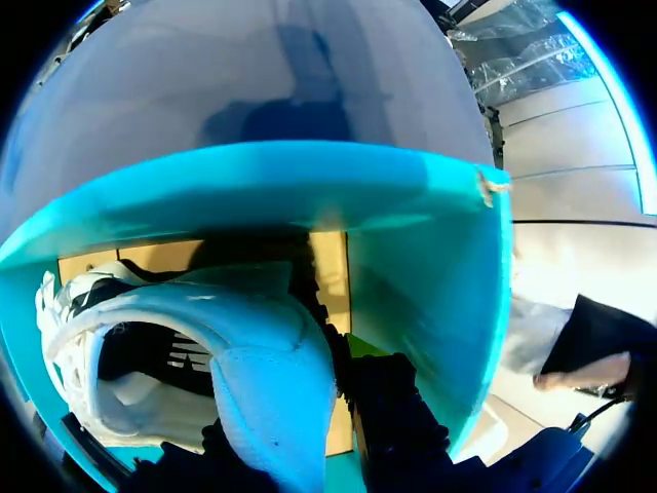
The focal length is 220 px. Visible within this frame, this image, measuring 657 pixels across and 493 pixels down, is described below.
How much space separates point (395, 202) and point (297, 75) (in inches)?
7.82

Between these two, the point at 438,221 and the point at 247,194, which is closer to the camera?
the point at 247,194

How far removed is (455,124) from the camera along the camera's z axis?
7.98 inches

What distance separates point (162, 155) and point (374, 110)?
0.675 ft

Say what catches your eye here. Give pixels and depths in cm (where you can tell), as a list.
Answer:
- white heel collar [262, 371]
- box wall [309, 189]: 3.8 cm

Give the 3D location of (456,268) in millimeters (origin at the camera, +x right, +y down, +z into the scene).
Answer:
(42, 6, 61)

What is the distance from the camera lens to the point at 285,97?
0.526 ft

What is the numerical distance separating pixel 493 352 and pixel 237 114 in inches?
8.90

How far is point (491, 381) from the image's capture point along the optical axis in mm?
47

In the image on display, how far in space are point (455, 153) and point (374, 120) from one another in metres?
0.108

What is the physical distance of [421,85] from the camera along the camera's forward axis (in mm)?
190

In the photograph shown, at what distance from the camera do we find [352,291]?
0.172 m

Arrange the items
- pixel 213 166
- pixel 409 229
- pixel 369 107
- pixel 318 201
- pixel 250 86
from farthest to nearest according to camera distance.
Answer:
pixel 369 107, pixel 250 86, pixel 409 229, pixel 318 201, pixel 213 166

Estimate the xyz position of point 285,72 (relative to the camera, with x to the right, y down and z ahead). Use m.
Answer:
(-0.040, -0.177, 0.158)

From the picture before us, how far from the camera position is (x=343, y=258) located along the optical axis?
0.579ft

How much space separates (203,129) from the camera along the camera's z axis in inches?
5.79

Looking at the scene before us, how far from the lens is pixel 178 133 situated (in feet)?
0.463

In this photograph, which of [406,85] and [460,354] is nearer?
[460,354]
